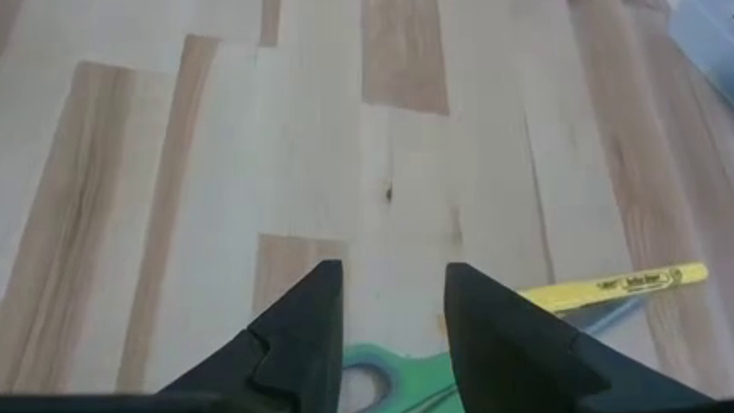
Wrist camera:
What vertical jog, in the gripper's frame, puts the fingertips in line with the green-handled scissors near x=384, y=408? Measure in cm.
Down 8.7cm.
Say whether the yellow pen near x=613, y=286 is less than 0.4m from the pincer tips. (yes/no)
Yes.
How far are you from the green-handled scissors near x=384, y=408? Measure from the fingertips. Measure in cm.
Around 10.6cm.
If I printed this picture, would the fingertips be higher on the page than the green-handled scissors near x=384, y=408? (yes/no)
Yes.
